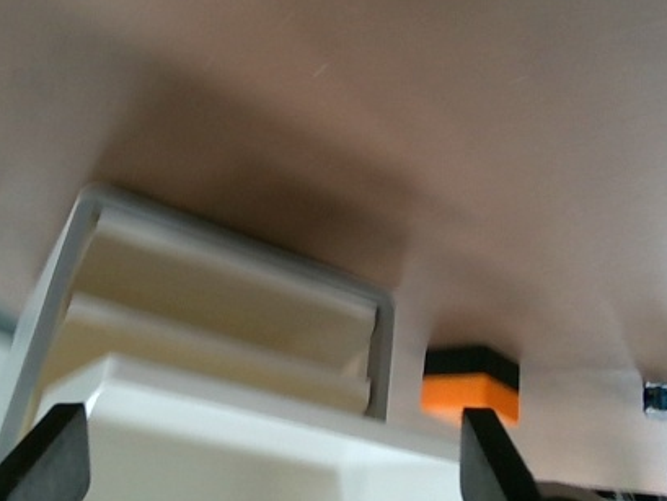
| distance camera to the surface at (444, 266) | 502 mm. |
| farthest of the surface at (449, 133) and the surface at (131, 224) | The surface at (131, 224). |
| estimated depth of the surface at (28, 167) | 463 mm. |
| the surface at (462, 472) depth from viewpoint | 153 mm. |
| the surface at (4, 108) depth estimate | 393 mm. |
